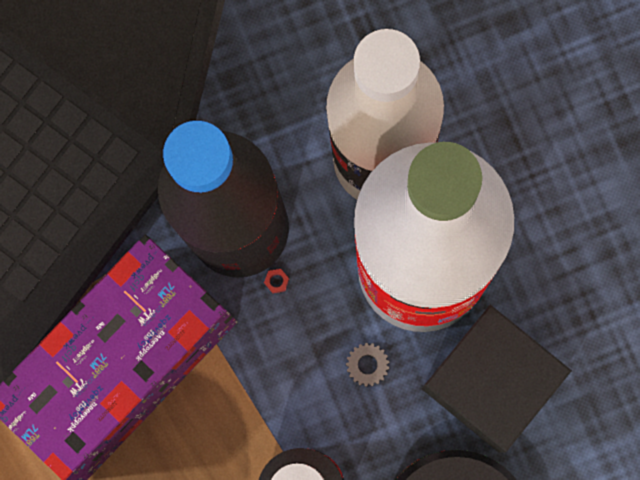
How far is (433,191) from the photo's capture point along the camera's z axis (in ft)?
2.101

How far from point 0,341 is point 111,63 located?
0.578 feet

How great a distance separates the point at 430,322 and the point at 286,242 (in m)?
0.116

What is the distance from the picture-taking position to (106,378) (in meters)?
0.862

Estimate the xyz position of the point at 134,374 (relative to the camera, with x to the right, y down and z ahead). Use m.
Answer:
(-0.101, 0.073, 0.862)

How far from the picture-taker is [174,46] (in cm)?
84.2

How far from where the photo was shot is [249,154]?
2.595ft

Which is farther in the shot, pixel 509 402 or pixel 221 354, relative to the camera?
pixel 221 354

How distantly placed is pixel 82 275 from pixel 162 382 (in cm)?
9.7

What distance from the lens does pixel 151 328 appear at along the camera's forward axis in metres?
0.865

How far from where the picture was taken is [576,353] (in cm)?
92.9

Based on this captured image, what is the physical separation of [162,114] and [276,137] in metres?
0.080

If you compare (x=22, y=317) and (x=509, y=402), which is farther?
(x=22, y=317)

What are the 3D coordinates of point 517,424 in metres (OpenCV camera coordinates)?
(0.108, 0.101, 0.867)

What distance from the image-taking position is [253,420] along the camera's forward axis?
92.9cm

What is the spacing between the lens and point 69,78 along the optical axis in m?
0.945

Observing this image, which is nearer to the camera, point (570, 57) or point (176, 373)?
point (176, 373)
